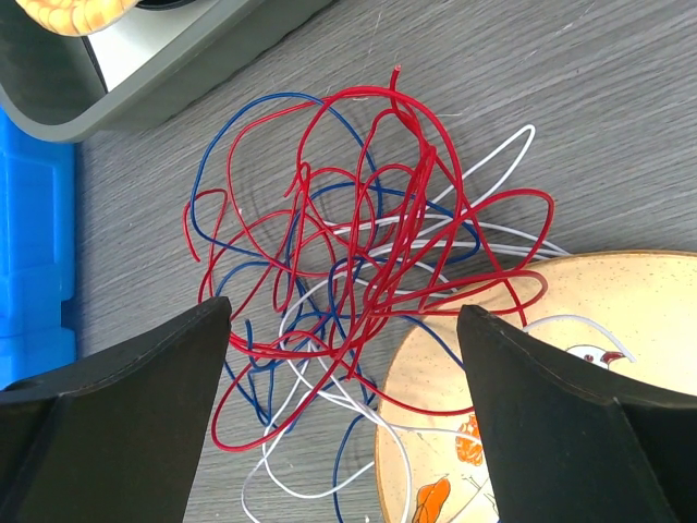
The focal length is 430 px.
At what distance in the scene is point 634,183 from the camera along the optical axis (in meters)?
0.176

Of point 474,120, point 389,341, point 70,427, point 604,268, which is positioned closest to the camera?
point 70,427

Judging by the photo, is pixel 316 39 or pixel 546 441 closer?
pixel 546 441

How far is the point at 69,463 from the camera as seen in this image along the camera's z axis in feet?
0.215

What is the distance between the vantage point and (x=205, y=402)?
125 millimetres

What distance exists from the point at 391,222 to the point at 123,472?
0.163m

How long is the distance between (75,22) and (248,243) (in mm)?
131

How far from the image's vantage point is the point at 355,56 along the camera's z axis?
0.715 feet

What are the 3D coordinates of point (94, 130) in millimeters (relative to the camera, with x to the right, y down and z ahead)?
(-131, -67, 217)

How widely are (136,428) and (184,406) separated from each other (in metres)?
0.024

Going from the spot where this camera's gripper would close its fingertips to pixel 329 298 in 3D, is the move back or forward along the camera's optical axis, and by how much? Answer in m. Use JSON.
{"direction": "forward", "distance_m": 0.077}

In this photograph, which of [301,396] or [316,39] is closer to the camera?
[316,39]

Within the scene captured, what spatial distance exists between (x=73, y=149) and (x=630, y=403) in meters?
0.348

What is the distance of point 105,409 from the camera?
7.4 cm

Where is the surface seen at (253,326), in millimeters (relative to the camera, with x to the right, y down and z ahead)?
(-59, 39, 257)

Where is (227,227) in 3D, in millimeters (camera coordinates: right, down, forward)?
(-75, -21, 259)

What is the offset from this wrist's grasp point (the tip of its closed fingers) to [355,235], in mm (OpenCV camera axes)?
(5, -30, 60)

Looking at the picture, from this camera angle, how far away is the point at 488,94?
0.195m

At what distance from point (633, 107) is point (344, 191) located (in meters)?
0.134

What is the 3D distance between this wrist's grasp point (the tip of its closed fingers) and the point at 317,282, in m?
0.090

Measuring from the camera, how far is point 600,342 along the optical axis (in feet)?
0.576

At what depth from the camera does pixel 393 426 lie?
199 mm

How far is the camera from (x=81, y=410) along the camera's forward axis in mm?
68

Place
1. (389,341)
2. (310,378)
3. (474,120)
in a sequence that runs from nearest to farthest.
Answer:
(474,120), (389,341), (310,378)

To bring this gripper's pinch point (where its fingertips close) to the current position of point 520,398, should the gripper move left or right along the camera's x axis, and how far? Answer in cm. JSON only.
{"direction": "right", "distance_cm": 4.1}

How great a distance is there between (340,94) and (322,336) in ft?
0.418

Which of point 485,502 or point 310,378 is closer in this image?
point 485,502
